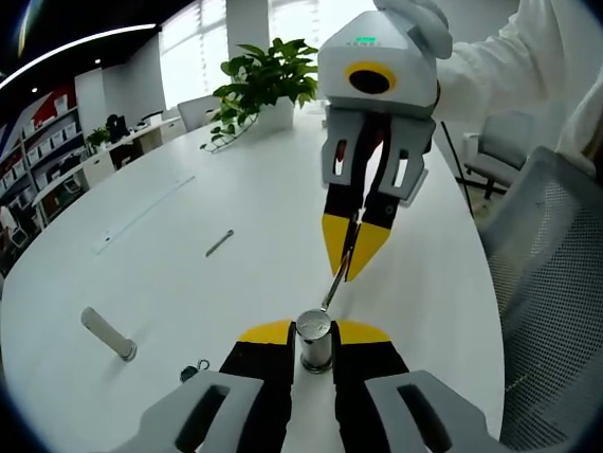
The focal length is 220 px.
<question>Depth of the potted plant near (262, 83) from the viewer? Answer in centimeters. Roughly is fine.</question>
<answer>62 centimeters</answer>
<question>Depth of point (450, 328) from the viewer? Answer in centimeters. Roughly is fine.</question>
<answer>15 centimeters</answer>
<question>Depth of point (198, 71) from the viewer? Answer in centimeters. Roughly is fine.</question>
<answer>251 centimeters</answer>
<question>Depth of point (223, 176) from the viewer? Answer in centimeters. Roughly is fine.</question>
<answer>46 centimeters</answer>
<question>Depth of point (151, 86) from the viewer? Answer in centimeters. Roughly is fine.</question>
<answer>293 centimeters</answer>
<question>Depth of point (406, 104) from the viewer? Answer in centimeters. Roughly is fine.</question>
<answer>11 centimeters</answer>
